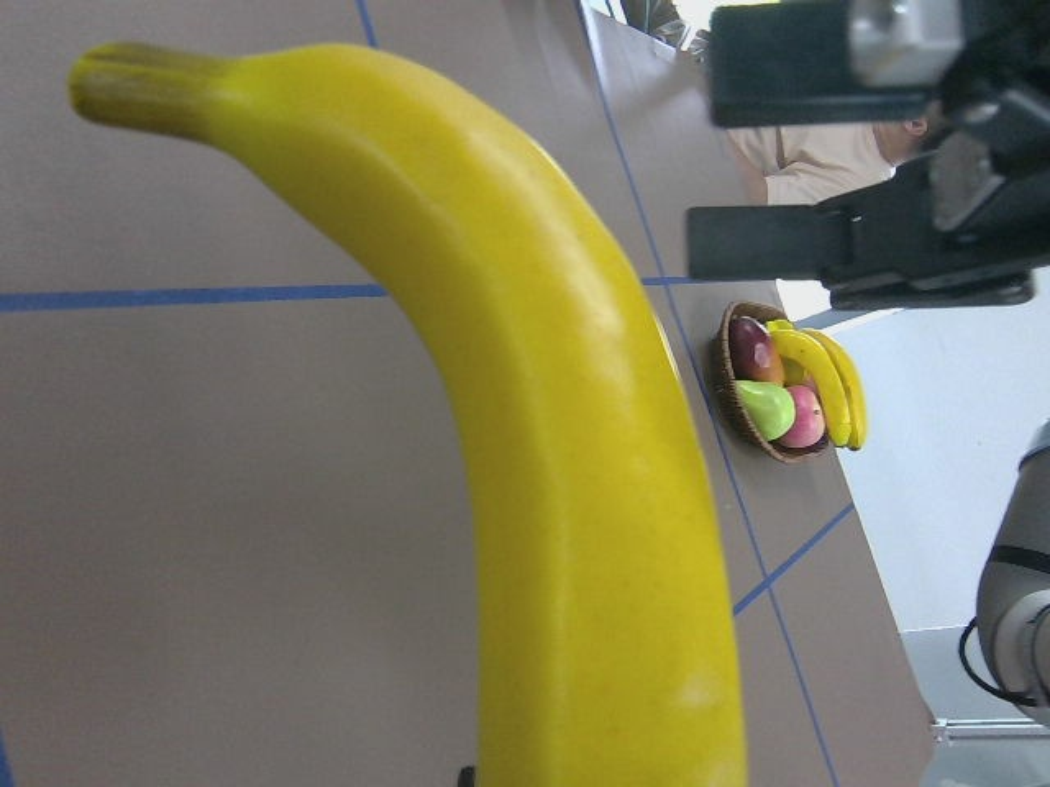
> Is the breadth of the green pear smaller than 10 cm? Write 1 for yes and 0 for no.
1
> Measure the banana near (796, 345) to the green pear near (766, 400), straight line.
approximately 12.5 cm
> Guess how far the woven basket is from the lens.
approximately 95.8 cm
